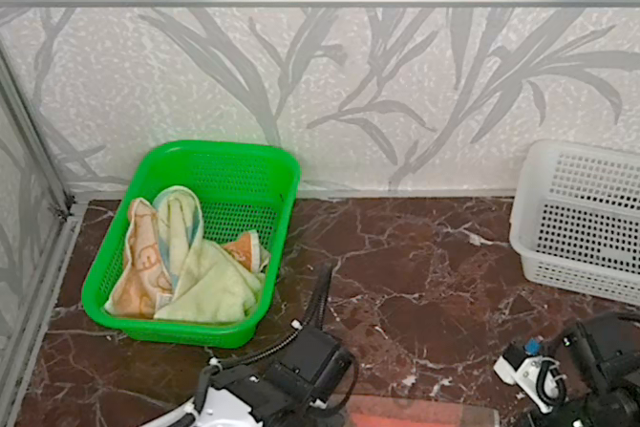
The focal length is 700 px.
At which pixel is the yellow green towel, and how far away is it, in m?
(209, 283), 1.038 m
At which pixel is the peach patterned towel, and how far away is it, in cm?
(143, 284), 103.4 cm
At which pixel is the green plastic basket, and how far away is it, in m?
(191, 252), 1.066 m
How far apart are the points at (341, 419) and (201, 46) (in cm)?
60.1
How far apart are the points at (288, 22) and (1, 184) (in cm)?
51.9
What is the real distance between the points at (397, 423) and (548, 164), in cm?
52.8
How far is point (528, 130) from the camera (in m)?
1.190
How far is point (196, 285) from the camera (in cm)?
103.0
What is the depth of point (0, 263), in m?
1.107
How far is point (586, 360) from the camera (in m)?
0.756
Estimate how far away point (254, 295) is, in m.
1.028
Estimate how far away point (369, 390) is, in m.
0.999
